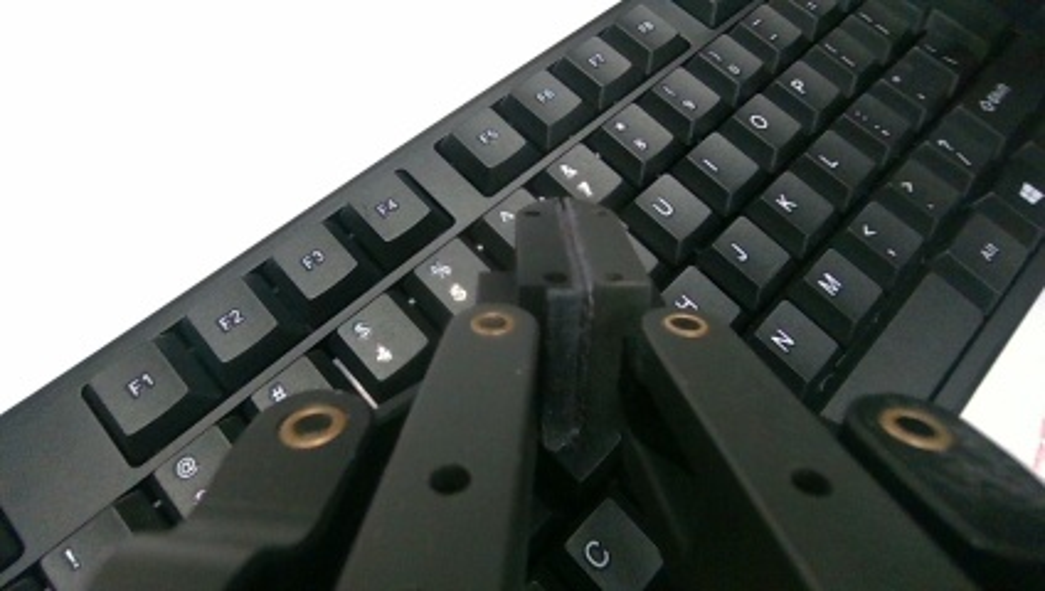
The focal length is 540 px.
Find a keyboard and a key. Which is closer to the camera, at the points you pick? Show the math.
Keyboard: pixel (908, 168), depth ~ 13.0 cm
Key: pixel (151, 395), depth ~ 9.5 cm
Compare the depths: 9.5 < 13.0
Closer to the camera: key
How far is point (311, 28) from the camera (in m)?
0.163
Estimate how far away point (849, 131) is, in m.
0.133
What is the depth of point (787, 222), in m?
0.121
